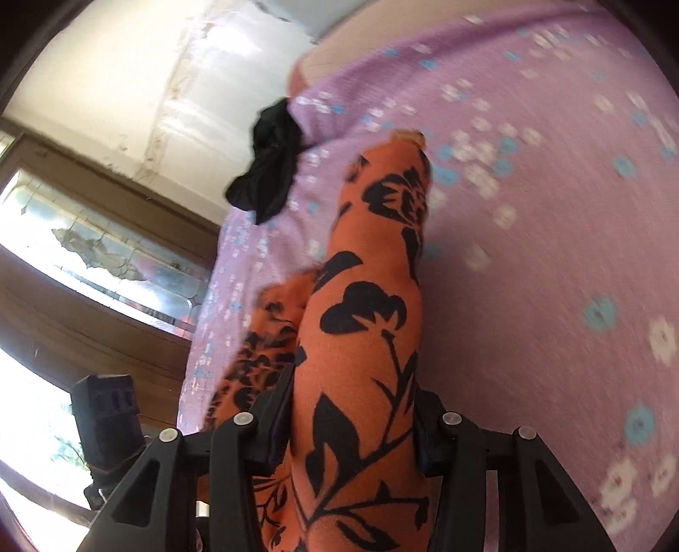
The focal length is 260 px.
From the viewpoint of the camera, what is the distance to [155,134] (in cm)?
74.4

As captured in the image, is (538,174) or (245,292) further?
(245,292)

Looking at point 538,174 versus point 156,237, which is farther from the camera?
point 156,237

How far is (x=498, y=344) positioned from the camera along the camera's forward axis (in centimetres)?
14.4

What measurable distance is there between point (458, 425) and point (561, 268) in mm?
130

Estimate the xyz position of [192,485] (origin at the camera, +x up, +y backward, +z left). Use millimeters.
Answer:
(-58, -54, 47)

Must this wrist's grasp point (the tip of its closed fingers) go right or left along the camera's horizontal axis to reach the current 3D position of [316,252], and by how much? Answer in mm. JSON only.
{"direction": "left", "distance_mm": 39}

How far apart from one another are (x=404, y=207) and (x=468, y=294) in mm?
97

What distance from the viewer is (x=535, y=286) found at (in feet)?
0.442

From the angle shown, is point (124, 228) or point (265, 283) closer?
point (265, 283)

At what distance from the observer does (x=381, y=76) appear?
348mm

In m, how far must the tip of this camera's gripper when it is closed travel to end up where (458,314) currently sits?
0.095

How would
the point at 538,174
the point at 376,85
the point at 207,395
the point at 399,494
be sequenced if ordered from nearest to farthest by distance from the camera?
the point at 399,494 → the point at 538,174 → the point at 376,85 → the point at 207,395

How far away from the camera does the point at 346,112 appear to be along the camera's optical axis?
43.6cm

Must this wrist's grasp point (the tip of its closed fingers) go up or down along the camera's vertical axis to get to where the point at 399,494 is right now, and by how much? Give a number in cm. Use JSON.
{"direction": "down", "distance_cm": 2.0}

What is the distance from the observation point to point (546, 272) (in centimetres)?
13.1

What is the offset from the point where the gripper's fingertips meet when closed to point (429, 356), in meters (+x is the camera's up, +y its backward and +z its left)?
(-0.006, -0.049, -0.060)

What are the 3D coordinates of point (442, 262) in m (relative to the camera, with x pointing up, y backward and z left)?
(0.029, -0.198, -0.079)

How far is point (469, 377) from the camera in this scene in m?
0.150

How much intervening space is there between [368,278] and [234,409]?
14.1 cm

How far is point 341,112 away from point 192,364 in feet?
2.352

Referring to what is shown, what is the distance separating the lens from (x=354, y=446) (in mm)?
65

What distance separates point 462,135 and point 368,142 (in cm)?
18.8

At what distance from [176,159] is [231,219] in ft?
1.722

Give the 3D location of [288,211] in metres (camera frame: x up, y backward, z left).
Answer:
(0.172, -0.489, 0.110)

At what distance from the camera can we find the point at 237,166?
0.967 metres

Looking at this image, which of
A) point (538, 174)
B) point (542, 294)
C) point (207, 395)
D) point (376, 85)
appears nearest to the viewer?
point (542, 294)
